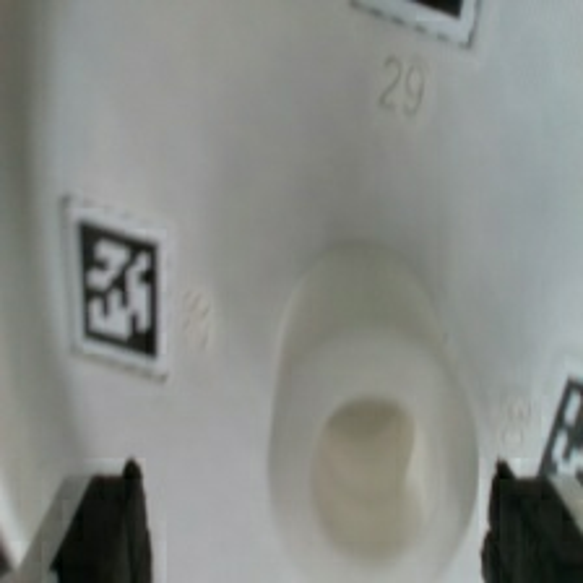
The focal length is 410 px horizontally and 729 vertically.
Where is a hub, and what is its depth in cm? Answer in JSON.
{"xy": [365, 391], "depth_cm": 8.1}
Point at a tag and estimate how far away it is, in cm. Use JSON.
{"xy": [121, 287], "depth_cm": 10.8}
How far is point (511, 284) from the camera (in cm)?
10.0
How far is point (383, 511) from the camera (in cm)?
9.8
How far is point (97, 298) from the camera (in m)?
0.109
